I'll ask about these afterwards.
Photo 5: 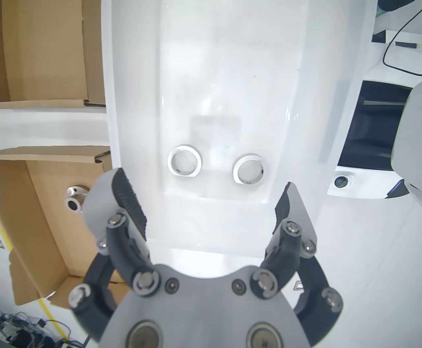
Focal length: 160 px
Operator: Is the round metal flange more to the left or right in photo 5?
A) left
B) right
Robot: A) left
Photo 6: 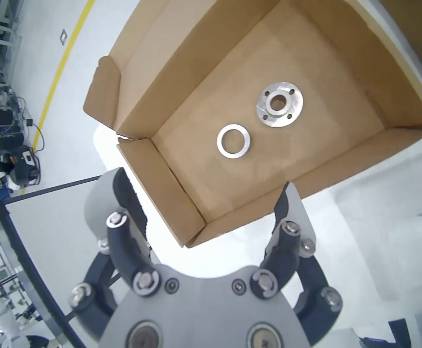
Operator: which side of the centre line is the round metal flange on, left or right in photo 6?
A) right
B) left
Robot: A) right
